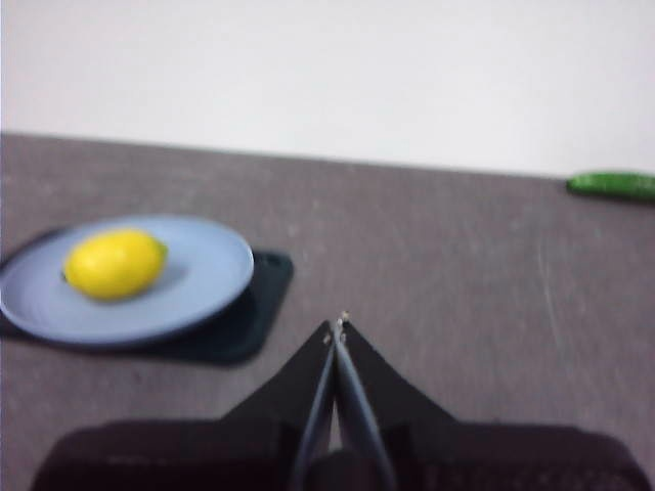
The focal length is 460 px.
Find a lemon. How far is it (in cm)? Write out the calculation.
Position in the image: (113, 265)
Edge pixels: (107, 231), (124, 296)
Apparent size = √((124 - 107)² + (296 - 231)²) = 67 px
True size ≈ 5.6 cm
Distance from the camera = focal length × true size / apparent size = 460 × 5.6 / 67 = 38.4 cm
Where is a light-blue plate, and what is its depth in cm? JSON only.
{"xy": [208, 271], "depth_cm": 43.5}
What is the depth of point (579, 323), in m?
0.421
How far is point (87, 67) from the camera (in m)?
0.766
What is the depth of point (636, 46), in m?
0.662
